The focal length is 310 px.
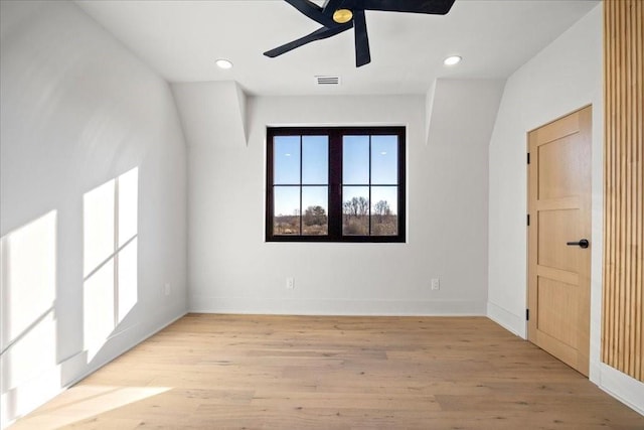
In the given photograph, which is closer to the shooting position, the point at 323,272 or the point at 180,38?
the point at 180,38

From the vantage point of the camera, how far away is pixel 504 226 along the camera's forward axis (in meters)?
3.25

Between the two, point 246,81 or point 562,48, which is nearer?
point 562,48

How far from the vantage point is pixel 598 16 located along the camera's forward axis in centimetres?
211

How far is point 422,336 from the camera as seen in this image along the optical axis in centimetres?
293

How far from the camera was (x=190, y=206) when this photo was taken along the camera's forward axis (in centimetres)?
368

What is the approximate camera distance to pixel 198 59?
2818 mm

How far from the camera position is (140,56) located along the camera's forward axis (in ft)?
9.06

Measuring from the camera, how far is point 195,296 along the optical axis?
3670mm

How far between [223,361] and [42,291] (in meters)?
1.27

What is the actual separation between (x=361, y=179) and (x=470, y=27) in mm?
1816

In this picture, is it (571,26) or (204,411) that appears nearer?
(204,411)

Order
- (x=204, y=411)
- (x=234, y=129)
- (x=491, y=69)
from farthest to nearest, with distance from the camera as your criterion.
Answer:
(x=234, y=129) → (x=491, y=69) → (x=204, y=411)

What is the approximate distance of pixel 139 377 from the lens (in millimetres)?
2182

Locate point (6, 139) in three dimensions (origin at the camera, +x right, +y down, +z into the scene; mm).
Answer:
(-1687, -404, 1663)

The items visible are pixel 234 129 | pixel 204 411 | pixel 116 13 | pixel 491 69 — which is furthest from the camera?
pixel 234 129

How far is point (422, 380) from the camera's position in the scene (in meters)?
2.14

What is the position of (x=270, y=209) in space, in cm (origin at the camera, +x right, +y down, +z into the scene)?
(-63, -6, 376)

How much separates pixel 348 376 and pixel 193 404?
101cm

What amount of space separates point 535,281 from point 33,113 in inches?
153

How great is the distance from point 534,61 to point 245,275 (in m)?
3.60

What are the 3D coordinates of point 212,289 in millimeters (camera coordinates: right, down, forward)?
(-1289, 879, 3670)

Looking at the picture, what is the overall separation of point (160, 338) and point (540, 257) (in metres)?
3.49
